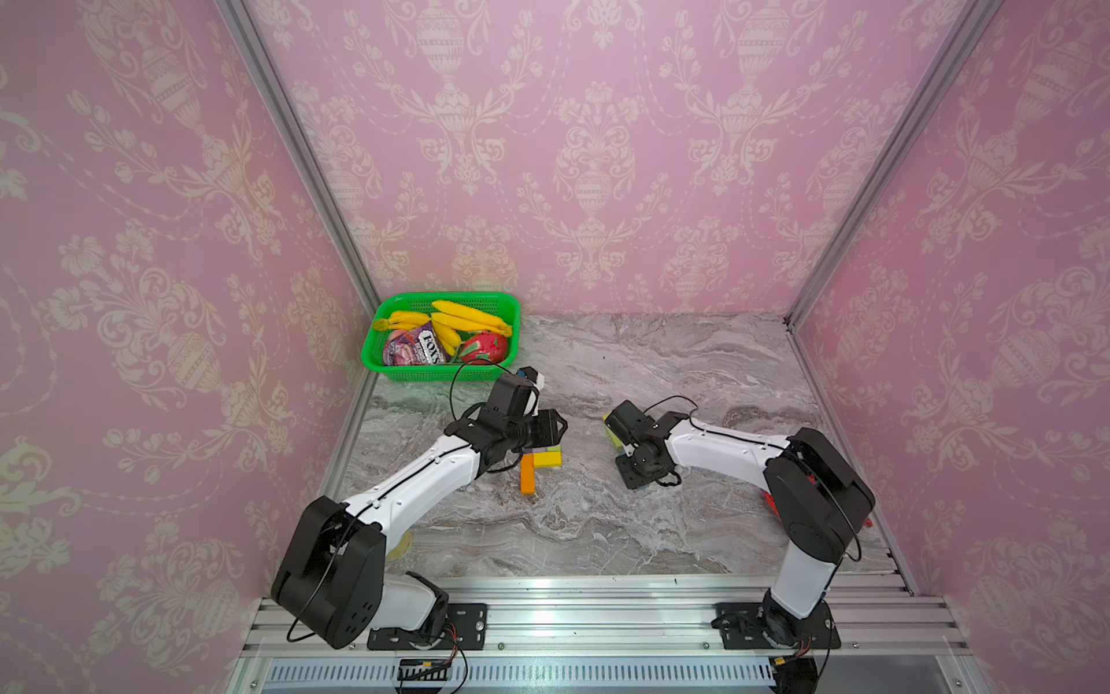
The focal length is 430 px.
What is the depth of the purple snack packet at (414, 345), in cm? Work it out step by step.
Physical size ≈ 13.9 cm
Opposite edges: (385, 349), (443, 341)
Apparent size = sqrt((443 - 385)^2 + (349 - 341)^2) = 59 px
Depth = focal length * physical size / apparent size = 430 * 13.9 / 59 = 101.3 cm
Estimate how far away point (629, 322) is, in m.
1.233
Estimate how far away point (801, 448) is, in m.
0.531
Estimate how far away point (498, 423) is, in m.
0.662
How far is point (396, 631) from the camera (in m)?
0.750
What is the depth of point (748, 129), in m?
0.854
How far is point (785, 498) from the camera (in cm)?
48.6
